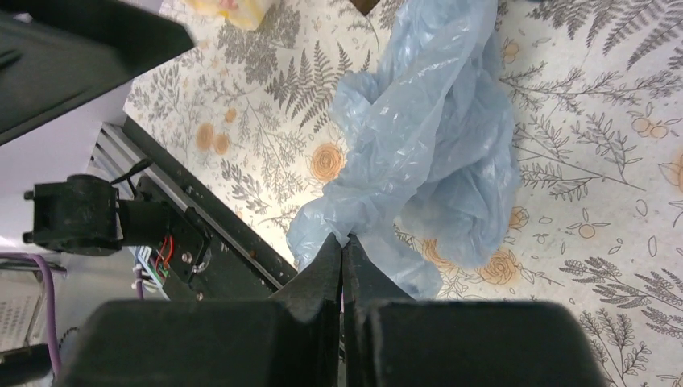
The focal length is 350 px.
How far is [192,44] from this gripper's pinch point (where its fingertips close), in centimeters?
14.4

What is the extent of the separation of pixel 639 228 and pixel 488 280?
0.100 meters

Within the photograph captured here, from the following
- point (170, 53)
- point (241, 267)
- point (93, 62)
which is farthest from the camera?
point (241, 267)

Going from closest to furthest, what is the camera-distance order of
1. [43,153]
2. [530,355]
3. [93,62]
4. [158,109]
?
[530,355] < [93,62] < [158,109] < [43,153]

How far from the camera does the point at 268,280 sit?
1.272 feet

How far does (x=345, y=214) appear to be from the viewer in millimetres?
147

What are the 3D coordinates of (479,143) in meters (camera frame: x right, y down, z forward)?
(0.092, -0.037, 0.237)

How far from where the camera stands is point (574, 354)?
0.099ft

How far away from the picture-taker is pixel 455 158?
23.4cm

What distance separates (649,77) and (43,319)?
1.045m

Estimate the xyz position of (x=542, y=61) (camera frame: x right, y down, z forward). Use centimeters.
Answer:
(15.0, -10.3, 26.2)

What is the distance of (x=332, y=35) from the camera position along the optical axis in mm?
377

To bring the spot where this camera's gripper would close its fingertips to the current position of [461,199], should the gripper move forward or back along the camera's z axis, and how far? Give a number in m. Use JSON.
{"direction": "forward", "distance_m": 0.106}

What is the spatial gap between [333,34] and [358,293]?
13.97 inches

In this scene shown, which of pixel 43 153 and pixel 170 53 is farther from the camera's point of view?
pixel 43 153

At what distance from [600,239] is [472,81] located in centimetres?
13.6

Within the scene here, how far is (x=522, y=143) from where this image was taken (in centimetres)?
26.3

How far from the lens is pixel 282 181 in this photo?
1.287ft

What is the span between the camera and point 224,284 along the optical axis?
16.63 inches

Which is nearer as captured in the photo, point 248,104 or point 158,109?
point 248,104

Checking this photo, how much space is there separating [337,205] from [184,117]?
1.474ft

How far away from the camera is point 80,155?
657 millimetres

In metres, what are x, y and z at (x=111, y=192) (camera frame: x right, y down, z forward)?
(-0.280, -0.006, 0.414)

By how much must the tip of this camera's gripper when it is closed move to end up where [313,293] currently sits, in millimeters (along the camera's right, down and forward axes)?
(-7, 4, -66)

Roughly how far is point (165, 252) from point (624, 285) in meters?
0.505

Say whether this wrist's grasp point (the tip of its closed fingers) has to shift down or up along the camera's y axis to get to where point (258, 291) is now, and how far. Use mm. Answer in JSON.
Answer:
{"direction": "down", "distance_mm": 87}

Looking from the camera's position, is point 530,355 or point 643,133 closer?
point 530,355
